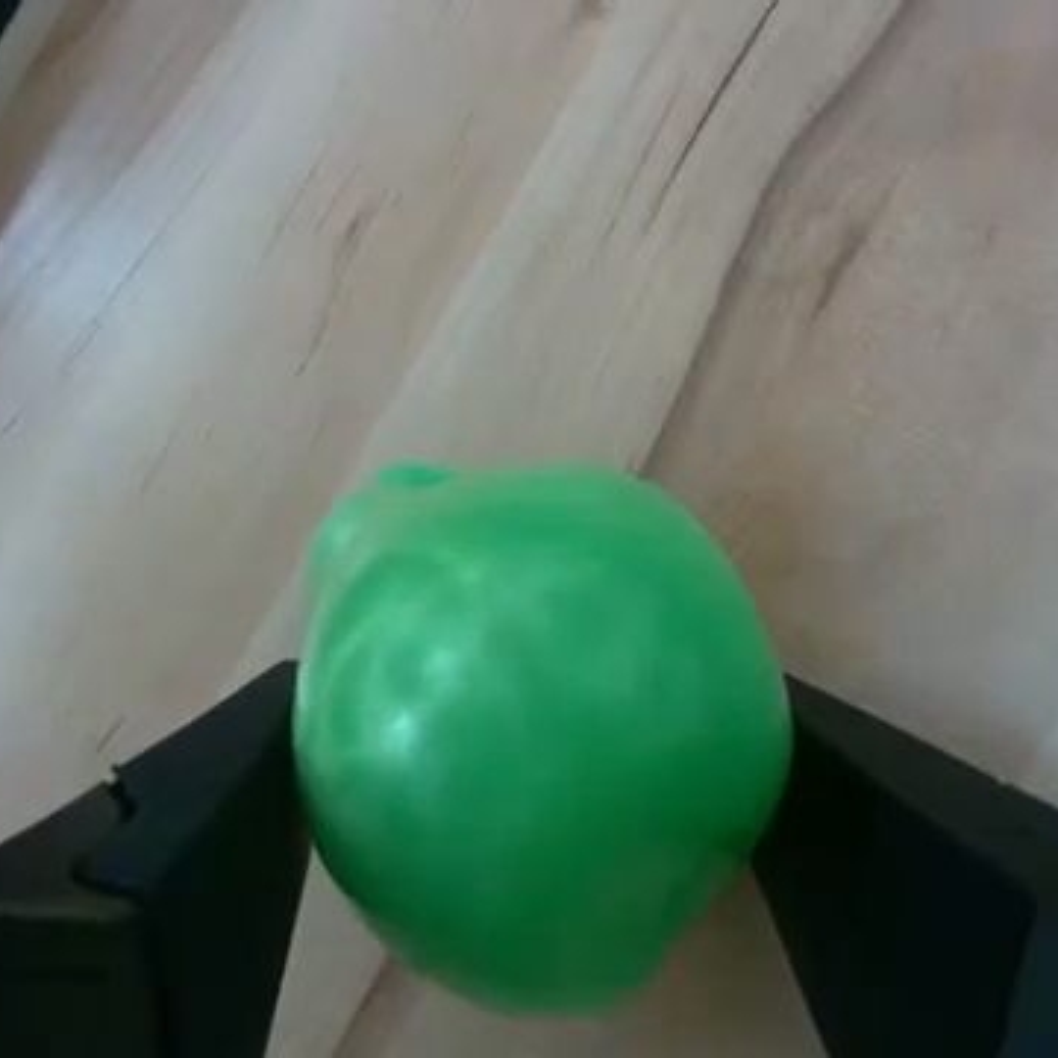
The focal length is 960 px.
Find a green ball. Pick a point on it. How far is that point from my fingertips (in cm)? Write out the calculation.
Where the fingertips would meet: at (522, 704), depth ≈ 11.0 cm
Green ball: at (548, 721), depth ≈ 7.6 cm
Forward = object depth - fingertip depth = 7.6 - 11.0 = -3.4 cm
Right of the fingertips ≈ -0.1 cm
Down from the fingertips ≈ -0.4 cm
Straight-line distance = √(forward² + right² + down²) = √((-3.4)² + (-0.1)² + (-0.4)²) = 3.4 cm
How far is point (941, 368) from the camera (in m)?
0.114
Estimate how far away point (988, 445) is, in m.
0.112
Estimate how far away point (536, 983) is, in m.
0.081
